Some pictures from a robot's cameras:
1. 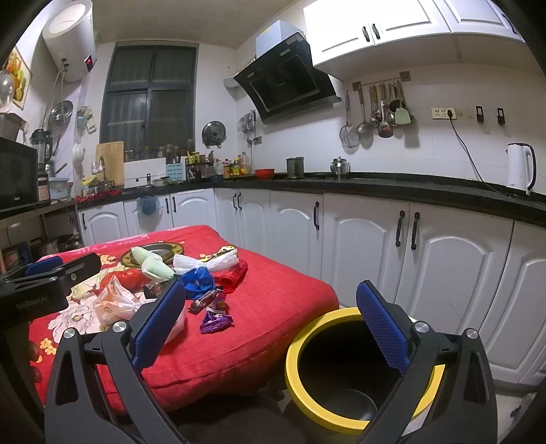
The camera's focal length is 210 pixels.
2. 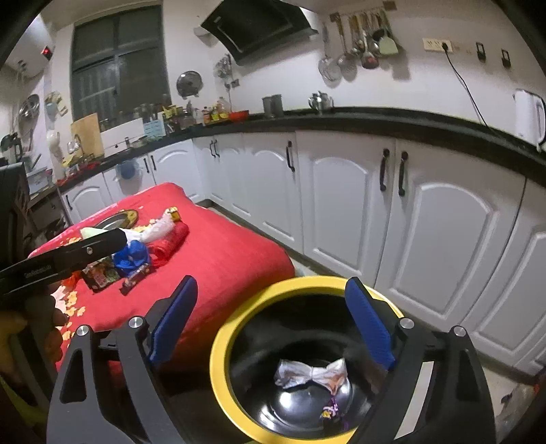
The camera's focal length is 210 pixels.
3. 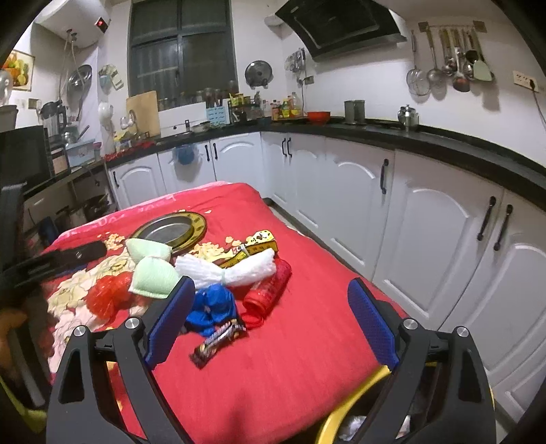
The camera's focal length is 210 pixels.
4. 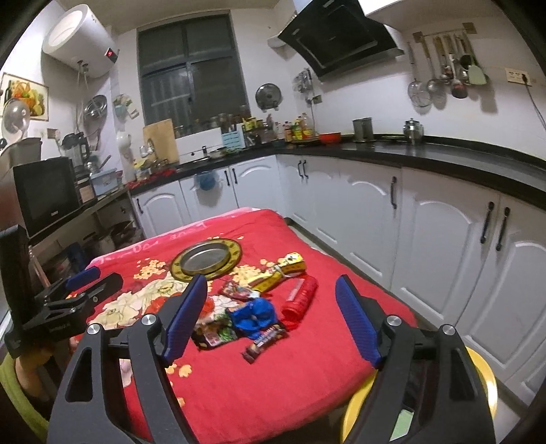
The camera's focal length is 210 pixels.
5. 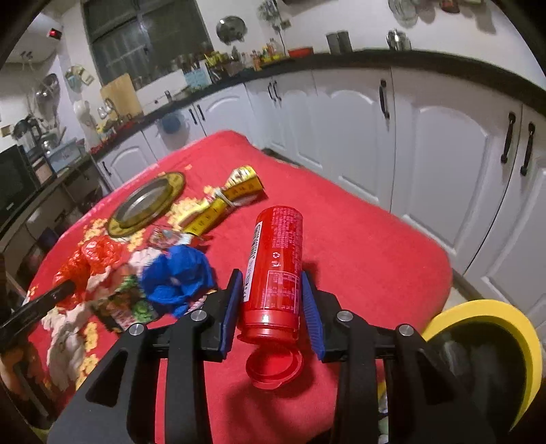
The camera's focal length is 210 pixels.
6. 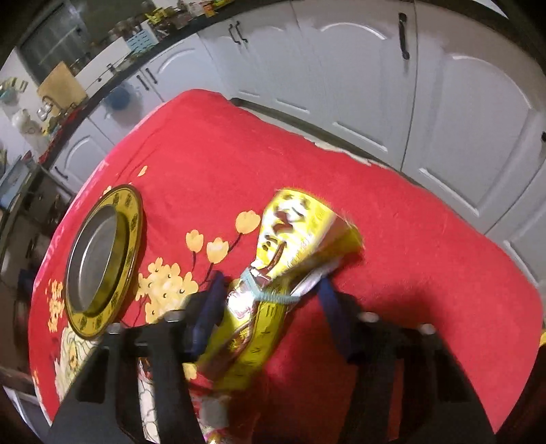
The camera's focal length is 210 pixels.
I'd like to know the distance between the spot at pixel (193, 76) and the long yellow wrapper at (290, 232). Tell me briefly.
1398 millimetres or so.

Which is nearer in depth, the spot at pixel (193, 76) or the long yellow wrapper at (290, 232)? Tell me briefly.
Going with the long yellow wrapper at (290, 232).

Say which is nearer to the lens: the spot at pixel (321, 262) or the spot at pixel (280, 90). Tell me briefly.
Going with the spot at pixel (321, 262).

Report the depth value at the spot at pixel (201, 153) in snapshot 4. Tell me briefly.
Depth: 2008 millimetres.

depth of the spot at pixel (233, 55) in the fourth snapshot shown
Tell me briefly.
Approximately 1803 millimetres.

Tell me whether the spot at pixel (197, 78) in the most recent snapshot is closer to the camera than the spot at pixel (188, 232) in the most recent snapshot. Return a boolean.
false

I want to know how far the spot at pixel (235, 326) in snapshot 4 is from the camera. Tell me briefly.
294 millimetres from the camera.

